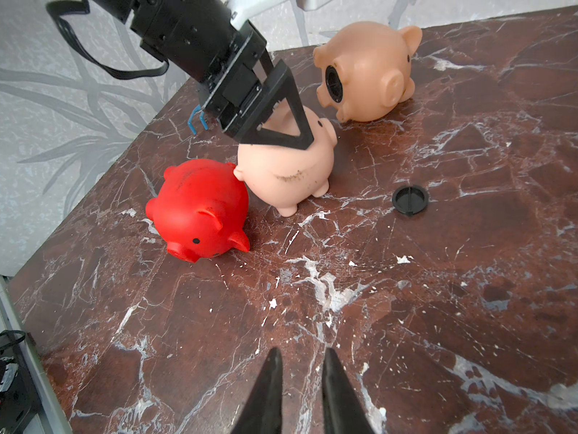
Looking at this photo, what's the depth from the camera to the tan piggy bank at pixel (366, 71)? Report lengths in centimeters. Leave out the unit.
28.1
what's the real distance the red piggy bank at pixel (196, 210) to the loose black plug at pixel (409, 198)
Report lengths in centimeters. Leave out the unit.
23.1
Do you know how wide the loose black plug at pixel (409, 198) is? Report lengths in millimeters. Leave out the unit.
36
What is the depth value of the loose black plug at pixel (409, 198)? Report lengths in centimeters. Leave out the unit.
26.6
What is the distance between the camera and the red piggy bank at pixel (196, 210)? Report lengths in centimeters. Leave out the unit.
26.0
